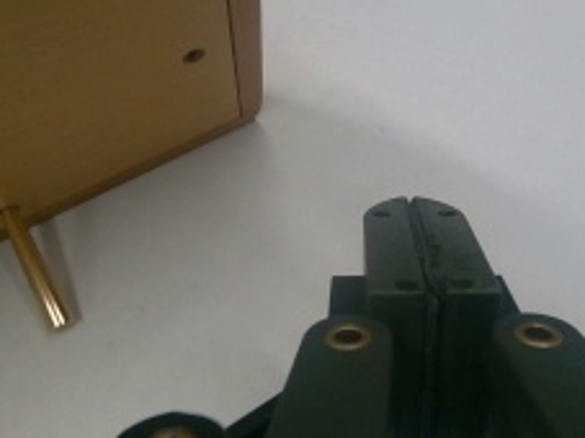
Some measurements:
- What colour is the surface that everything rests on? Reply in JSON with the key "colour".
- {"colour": "white"}
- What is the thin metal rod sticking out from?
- The side of the wooden box
- distance from the spot at pixel 287,91 to the small brass peg at pixel 34,269?
- 4.2 in
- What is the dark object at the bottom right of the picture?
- It is a robot gripper with its two fingers closed together.
- Need depth of the spot at pixel 6,73 from the camera.
- 5.5 in
- is the small brass peg at pixel 34,269 further away than 14 in from cam
(yes/no)
- No
